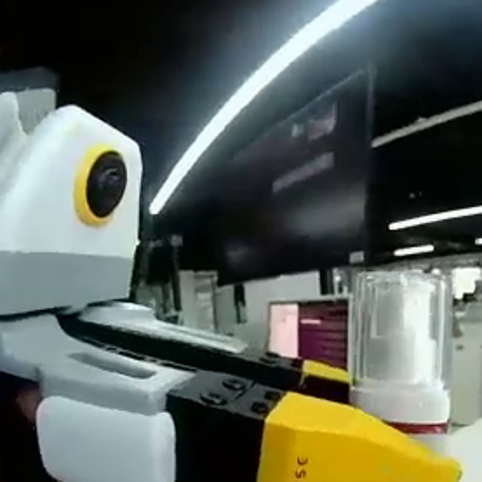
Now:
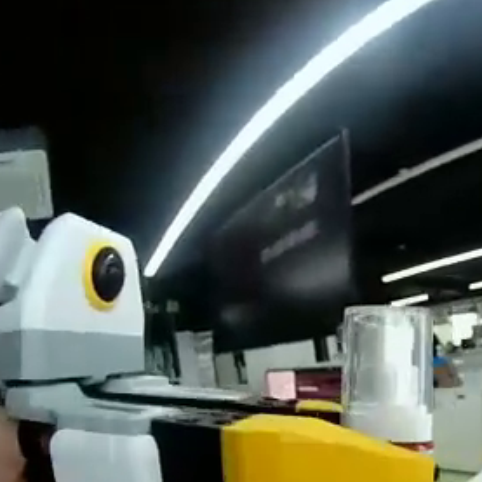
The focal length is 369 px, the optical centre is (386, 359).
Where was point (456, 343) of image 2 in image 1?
[458, 296]
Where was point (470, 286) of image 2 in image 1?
[477, 241]
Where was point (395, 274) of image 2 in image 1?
[403, 222]
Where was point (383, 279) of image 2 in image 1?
[390, 226]
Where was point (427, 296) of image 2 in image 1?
[432, 247]
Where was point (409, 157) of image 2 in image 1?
[432, 105]
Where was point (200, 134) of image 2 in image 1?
[214, 72]
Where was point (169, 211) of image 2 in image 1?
[177, 147]
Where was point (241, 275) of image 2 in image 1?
[250, 206]
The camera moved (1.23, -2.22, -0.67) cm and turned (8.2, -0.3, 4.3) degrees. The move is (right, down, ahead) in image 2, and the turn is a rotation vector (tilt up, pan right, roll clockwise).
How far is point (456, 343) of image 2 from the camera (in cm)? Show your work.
Same point in image 1: (458, 296)
Lens distortion: small
Without the rotation = (458, 296) rotated by (-8.2, 0.3, -4.3) degrees = (456, 344)
Shift in y = 344 - 343 = 1 px, too small to triangulate
Depth by eye ≈ 547.5 cm
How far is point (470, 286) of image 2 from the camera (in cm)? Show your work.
Same point in image 1: (477, 241)
Lens distortion: too large to triangulate
Depth by eye ≈ 566.2 cm
